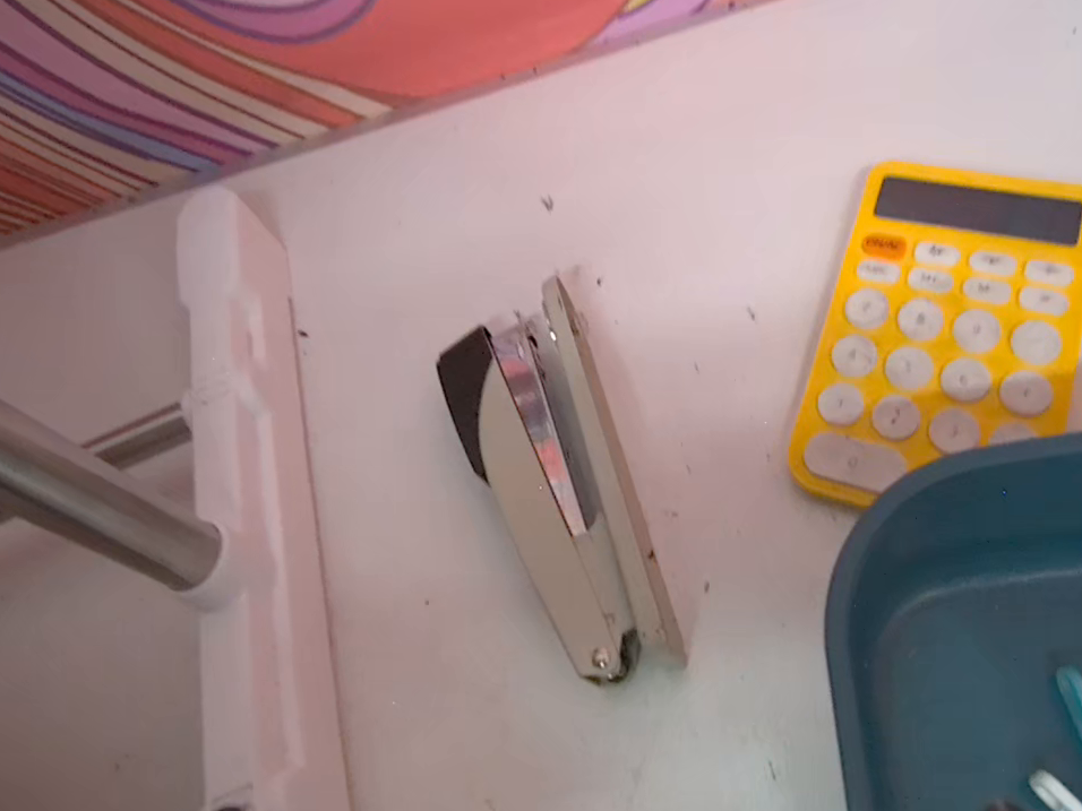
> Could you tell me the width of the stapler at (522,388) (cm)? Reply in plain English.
The stapler at (522,388) is roughly 5.0 centimetres across.
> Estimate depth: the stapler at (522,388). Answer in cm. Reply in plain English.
The stapler at (522,388) has a depth from the camera of 29.9 centimetres.
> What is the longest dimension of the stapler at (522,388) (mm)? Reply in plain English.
Lengthwise, the stapler at (522,388) comes in at around 144 millimetres.
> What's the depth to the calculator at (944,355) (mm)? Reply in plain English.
From the viewpoint of this photo, the calculator at (944,355) is 281 millimetres away.
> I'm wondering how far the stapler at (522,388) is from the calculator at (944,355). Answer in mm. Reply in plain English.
The estimated distance from the stapler at (522,388) to the calculator at (944,355) is 159 millimetres.
